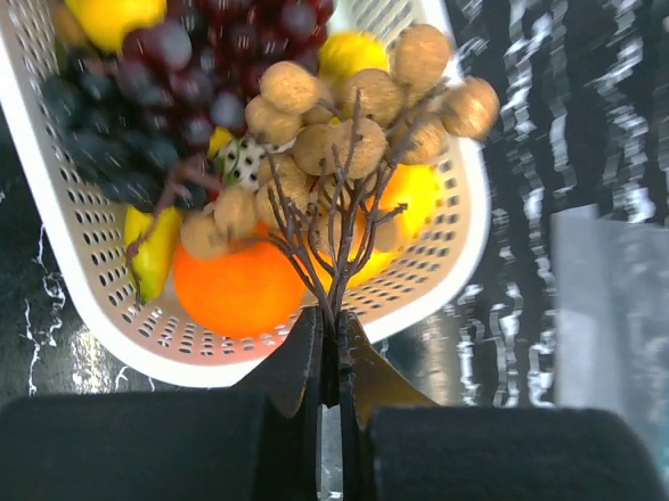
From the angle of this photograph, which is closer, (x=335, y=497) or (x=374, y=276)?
(x=374, y=276)

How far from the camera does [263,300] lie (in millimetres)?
248

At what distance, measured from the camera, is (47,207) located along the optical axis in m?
0.211

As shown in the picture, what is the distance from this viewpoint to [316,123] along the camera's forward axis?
0.603 feet

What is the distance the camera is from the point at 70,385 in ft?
0.938

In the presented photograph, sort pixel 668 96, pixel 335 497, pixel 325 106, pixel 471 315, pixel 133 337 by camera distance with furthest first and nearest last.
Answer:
pixel 668 96
pixel 471 315
pixel 335 497
pixel 133 337
pixel 325 106

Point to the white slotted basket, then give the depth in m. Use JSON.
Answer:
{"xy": [98, 248], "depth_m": 0.237}

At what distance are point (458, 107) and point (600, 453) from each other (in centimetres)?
16.0

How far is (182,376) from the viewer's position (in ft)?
0.732

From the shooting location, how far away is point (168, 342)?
242 mm

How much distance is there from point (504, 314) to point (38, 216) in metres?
0.359

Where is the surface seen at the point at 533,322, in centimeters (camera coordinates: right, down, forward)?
(17.7, 6.4, 38.8)

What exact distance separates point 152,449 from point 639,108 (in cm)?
53.3

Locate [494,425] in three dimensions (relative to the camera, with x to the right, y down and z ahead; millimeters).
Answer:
(12, 13, 33)

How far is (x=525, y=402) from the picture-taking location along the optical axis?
0.382m

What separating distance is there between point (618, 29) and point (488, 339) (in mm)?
331

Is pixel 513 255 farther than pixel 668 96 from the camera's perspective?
No

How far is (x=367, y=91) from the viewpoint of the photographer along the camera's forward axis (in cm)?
16.7
